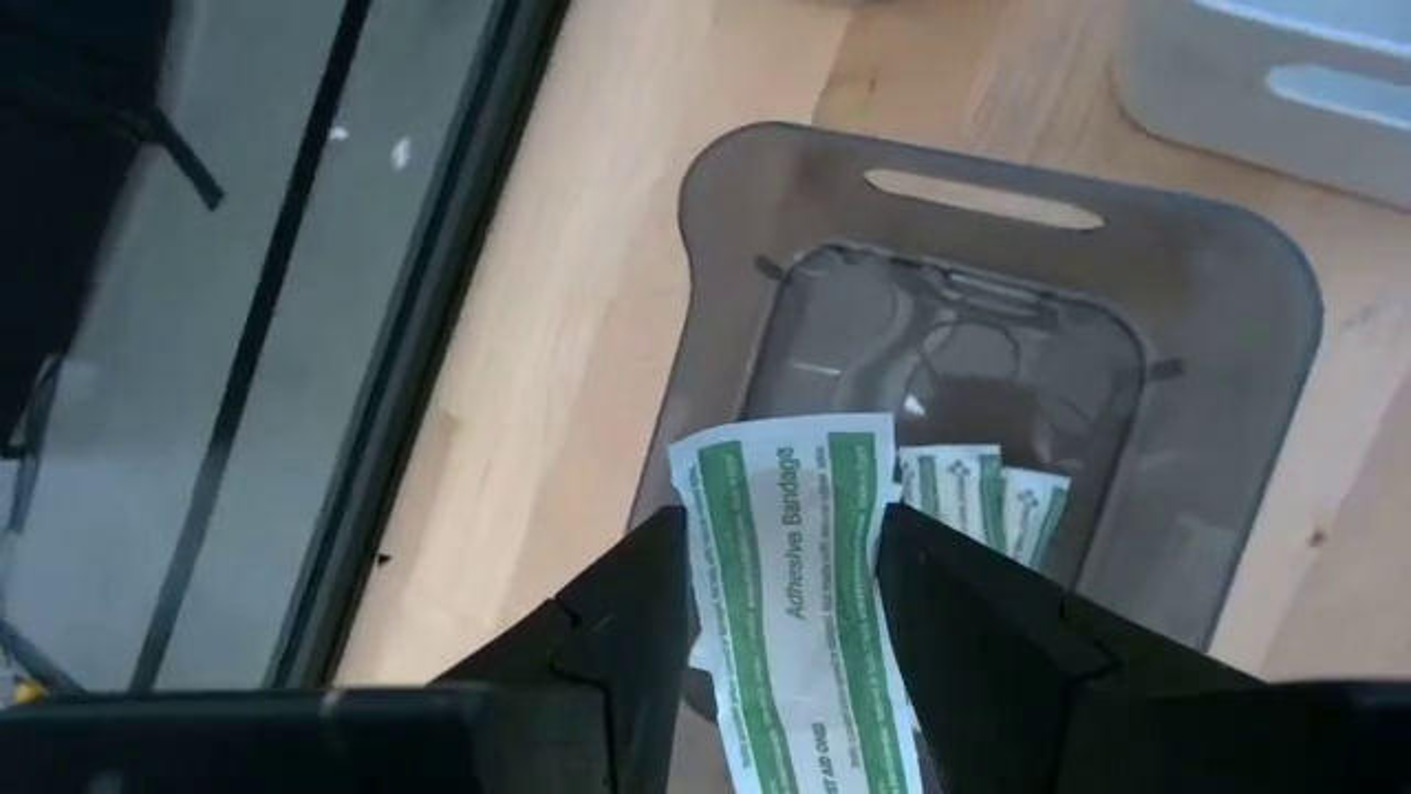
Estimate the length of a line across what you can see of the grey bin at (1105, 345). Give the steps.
Physical size ≈ 18.1 cm
Edges: (689, 311), (1282, 440)
Apparent size = √((1282 - 689)² + (440 - 311)²) = 607 px
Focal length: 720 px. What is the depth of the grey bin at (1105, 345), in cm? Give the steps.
Distance = focal length × physical size / apparent size = 720 × 18.1 / 607 = 21.5 cm
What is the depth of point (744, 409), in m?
0.249
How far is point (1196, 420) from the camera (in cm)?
20.3
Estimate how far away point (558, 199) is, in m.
0.275
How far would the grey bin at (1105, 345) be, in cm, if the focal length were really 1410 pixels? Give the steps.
Distance = focal length × physical size / apparent size = 1410 × 18.1 / 607 = 42.0 cm
